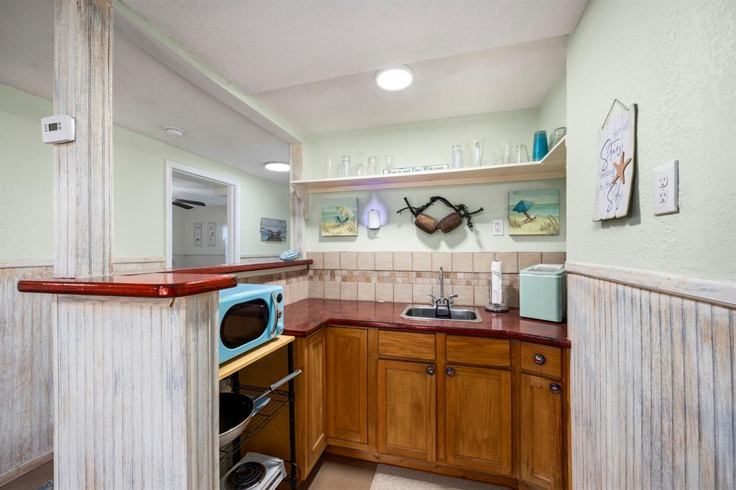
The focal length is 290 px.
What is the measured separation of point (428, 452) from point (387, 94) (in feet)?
7.57

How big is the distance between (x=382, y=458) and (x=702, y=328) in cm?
172

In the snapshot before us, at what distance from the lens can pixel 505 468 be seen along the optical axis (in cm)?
157

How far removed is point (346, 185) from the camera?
245 cm

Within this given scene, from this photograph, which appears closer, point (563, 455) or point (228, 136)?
point (563, 455)

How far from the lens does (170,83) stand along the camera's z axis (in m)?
1.90

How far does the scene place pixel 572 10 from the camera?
125 centimetres

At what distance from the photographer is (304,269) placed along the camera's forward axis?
2611 mm

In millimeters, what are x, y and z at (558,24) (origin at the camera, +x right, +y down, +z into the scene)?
(883, -1023, 1322)

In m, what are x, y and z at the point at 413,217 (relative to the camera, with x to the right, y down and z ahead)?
(0.38, -0.23, 2.41)

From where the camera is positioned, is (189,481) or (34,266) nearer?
(189,481)

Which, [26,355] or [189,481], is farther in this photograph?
[26,355]

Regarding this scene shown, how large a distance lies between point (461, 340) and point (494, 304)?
572 millimetres

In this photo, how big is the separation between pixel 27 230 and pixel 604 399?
347cm

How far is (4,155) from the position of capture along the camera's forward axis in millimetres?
1898

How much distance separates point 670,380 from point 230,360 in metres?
1.42

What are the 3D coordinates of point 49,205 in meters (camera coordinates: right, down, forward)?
(-2.37, -0.29, 2.13)

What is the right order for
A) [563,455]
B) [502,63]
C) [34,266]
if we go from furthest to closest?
[34,266]
[502,63]
[563,455]

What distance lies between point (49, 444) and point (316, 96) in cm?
305

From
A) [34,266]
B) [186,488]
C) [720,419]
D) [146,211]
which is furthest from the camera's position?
[146,211]

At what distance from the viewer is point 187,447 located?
787 mm

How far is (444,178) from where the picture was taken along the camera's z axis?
7.31 feet

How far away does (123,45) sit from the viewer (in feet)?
4.98
